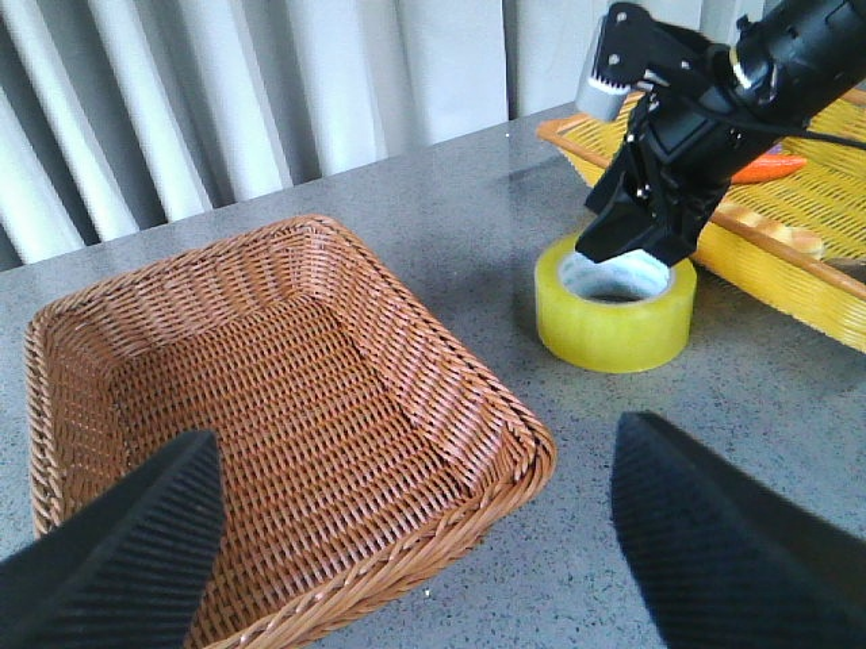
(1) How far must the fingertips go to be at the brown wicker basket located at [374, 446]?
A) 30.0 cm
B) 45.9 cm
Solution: A
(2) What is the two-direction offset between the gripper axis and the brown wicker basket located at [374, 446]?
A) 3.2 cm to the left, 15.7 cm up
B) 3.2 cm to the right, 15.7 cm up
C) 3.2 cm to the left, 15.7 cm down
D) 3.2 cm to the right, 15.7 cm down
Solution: C
